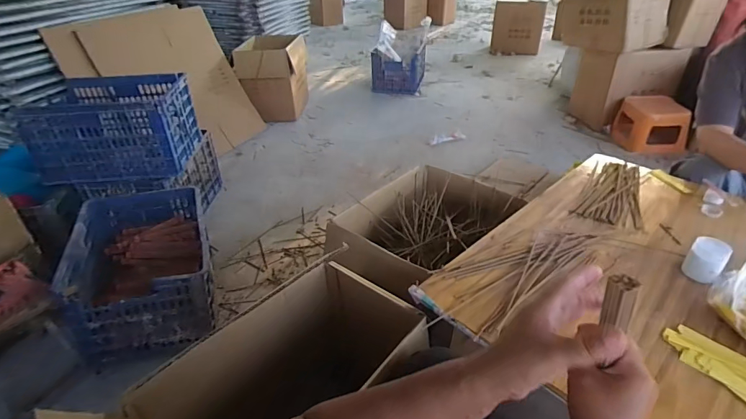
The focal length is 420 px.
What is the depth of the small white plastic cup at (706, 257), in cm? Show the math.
Edge pixels: (717, 238), (695, 281)
Physical size ≈ 8.6 cm
Size in pixels = √((717 − 695)² + (281 − 238)²) = 48 px
Distance = focal length × physical size / size in pixels = 420 × 8.6 / 48 = 75.2 cm
